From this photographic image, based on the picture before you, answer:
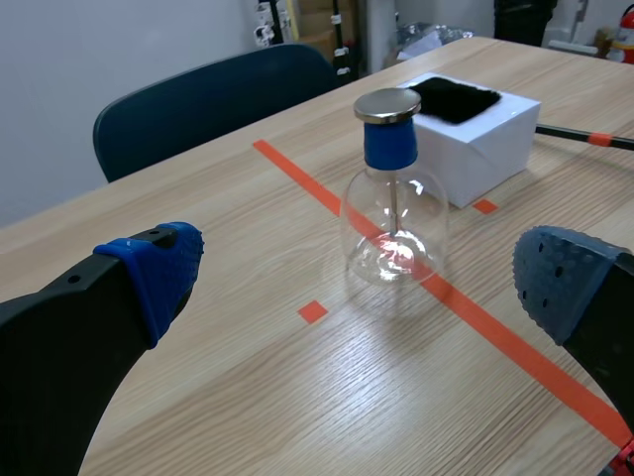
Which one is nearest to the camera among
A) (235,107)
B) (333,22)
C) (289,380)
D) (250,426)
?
(250,426)

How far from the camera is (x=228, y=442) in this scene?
0.268 m

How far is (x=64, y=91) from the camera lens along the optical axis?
1098mm

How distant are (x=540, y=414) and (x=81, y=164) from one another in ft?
4.433

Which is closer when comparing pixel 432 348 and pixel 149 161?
pixel 432 348

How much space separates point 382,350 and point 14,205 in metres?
1.211

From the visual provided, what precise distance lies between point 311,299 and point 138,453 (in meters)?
0.174

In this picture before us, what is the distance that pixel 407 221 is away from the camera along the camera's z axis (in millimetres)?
299

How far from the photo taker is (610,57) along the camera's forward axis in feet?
6.761

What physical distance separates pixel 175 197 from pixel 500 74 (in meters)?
0.553

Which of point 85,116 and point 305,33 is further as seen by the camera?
point 305,33

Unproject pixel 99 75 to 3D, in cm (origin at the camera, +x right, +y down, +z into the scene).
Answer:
(-66.7, -51.2, 116.5)

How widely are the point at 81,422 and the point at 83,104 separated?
134.4cm

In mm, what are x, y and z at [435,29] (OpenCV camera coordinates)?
(644, -1209, 2162)

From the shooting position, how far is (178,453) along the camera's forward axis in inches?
10.51

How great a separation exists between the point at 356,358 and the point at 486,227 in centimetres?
19.3

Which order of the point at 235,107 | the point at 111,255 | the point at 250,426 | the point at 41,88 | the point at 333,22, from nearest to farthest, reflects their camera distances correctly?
the point at 111,255 < the point at 250,426 < the point at 235,107 < the point at 41,88 < the point at 333,22

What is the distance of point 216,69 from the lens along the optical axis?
2.167 ft

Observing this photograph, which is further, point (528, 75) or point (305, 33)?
point (305, 33)

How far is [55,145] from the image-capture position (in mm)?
1121

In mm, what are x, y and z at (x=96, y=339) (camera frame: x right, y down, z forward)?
(-44, 19, 76)

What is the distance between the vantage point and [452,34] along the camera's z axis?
2.080 m

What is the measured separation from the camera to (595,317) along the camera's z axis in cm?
8.2
